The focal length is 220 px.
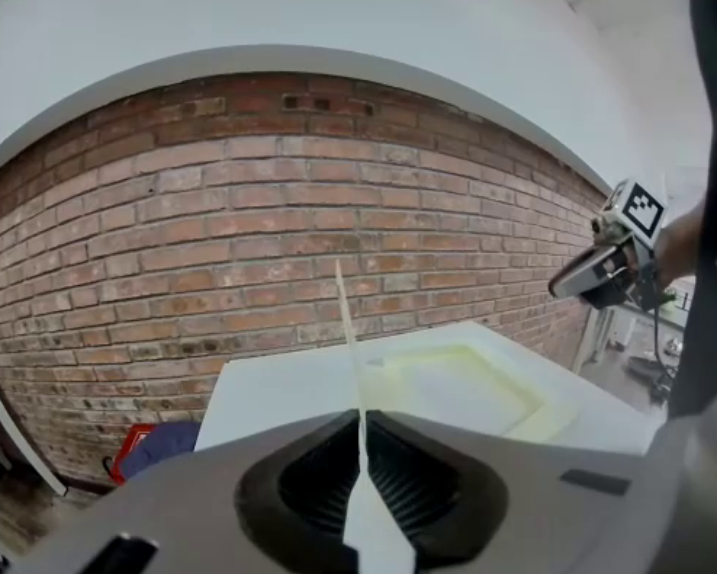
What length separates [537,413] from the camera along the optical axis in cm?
31.0

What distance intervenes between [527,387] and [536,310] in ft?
2.384

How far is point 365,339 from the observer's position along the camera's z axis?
63.4cm

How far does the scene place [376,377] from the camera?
0.463m

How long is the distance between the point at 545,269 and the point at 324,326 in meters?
1.032

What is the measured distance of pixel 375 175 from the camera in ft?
1.784

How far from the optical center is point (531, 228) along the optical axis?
0.774 metres

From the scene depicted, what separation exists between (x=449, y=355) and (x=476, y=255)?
372mm

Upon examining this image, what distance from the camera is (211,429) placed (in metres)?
0.292

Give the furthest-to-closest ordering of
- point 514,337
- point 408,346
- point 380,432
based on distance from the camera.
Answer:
point 514,337 → point 408,346 → point 380,432

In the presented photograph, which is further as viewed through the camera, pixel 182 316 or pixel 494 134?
pixel 494 134

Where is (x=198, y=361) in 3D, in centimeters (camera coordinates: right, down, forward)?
(-43.7, 19.5, 49.6)

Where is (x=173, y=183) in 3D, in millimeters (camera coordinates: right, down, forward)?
(-427, -249, 400)

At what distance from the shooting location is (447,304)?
70.6cm

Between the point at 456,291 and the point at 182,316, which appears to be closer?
the point at 182,316

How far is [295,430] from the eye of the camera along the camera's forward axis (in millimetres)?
76

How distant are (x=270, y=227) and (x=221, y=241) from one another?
0.402 feet

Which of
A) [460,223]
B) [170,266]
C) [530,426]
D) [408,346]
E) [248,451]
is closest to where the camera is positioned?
[248,451]

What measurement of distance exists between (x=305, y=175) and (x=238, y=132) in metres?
0.191

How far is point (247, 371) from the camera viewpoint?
1.552ft

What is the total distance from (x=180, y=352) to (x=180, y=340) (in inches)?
1.40

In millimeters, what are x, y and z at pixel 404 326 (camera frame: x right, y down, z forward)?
(143, 122, 668)

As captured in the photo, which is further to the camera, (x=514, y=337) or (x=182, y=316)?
(x=514, y=337)
